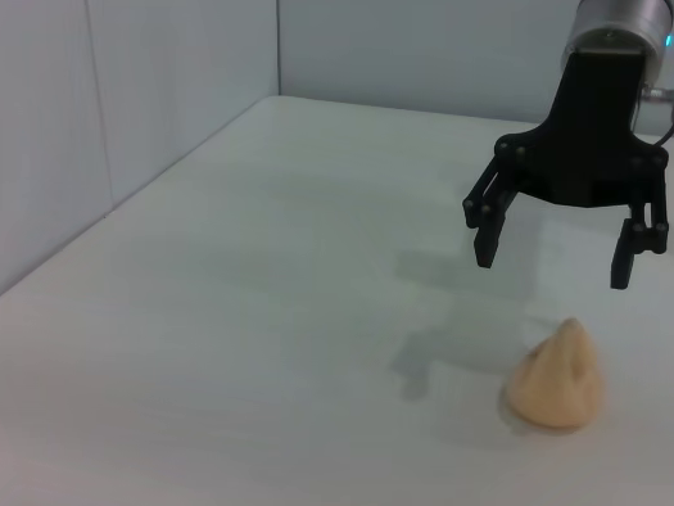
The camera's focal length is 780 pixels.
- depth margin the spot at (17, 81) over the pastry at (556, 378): 3.4 inches.
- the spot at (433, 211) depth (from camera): 28.4 inches.
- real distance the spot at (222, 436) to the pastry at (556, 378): 7.8 inches.
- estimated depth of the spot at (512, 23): 35.9 inches.
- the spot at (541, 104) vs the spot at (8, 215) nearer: The spot at (8, 215).
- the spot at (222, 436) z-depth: 17.4 inches.
